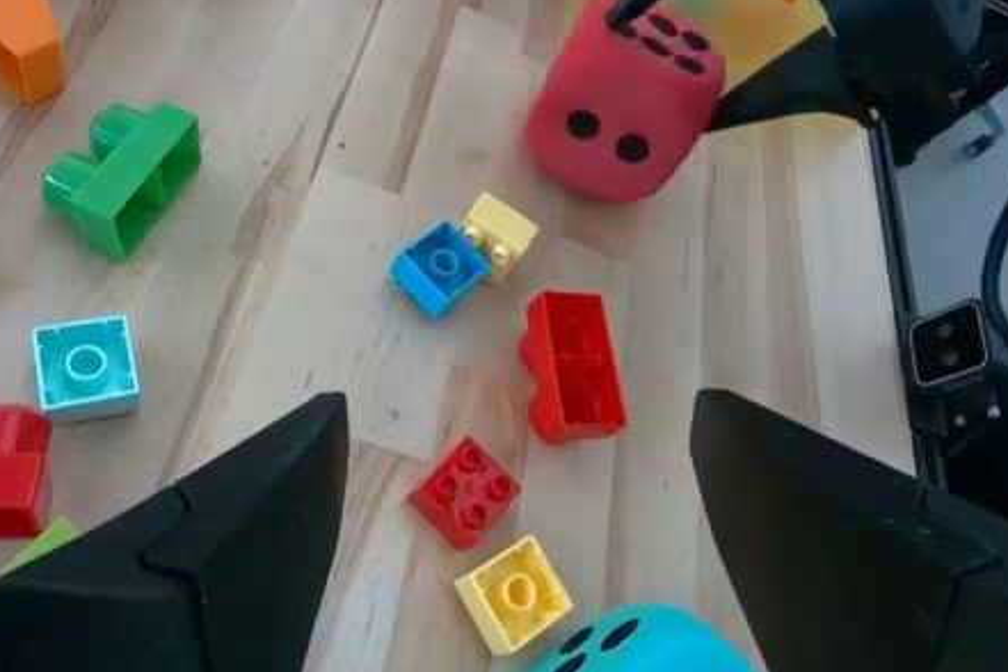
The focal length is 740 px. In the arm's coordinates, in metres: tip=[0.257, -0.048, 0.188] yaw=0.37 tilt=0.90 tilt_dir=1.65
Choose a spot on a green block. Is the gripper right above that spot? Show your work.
Green block: at (113, 188)
Where the gripper would land: (304, 586)
Error right in the image ≈ -0.094 m
Error up in the image ≈ 0.138 m
Image right, in the arm's axes = (cos(yaw), sin(yaw)) = (cos(0.37), sin(0.37)) = (0.932, 0.362)
Image up, in the arm's axes = (-sin(yaw), cos(yaw)) = (-0.362, 0.932)
Move = error right × image right + error up × image up = -0.094 × (0.932, 0.362) + 0.138 × (-0.362, 0.932) = (-0.138, 0.095) m
New position = tip + move = (0.257, -0.048) + (-0.138, 0.095) = (0.119, 0.047) m
Length of the move = √((-0.138)² + 0.095²) = 0.168 m
Lined up (within 0.02 m)? 0.168 ≥ 0.02, so no
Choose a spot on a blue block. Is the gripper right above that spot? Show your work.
Blue block: at (81, 350)
Where the gripper would land: (304, 586)
Error right in the image ≈ -0.093 m
Error up in the image ≈ 0.073 m
Image right, in the arm's axes = (cos(yaw), sin(yaw)) = (cos(0.37), sin(0.37)) = (0.932, 0.362)
Image up, in the arm's axes = (-sin(yaw), cos(yaw)) = (-0.362, 0.932)
Move = error right × image right + error up × image up = -0.093 × (0.932, 0.362) + 0.073 × (-0.362, 0.932) = (-0.113, 0.034) m
New position = tip + move = (0.257, -0.048) + (-0.113, 0.034) = (0.144, -0.014) m
Length of the move = √((-0.113)² + 0.034²) = 0.118 m
Lined up (within 0.02 m)? 0.118 ≥ 0.02, so no
